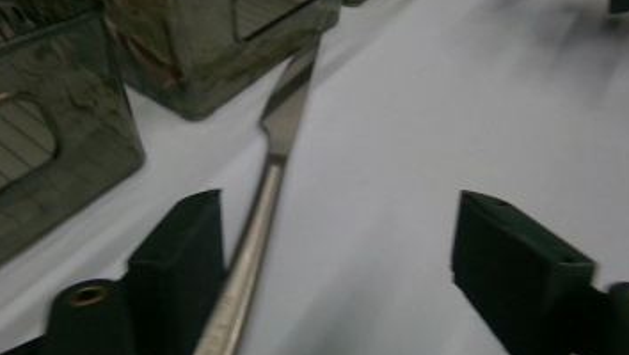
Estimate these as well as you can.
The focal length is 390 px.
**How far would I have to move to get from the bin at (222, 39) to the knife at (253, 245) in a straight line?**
103 mm

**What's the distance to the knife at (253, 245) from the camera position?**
162 mm

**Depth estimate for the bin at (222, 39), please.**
191 mm

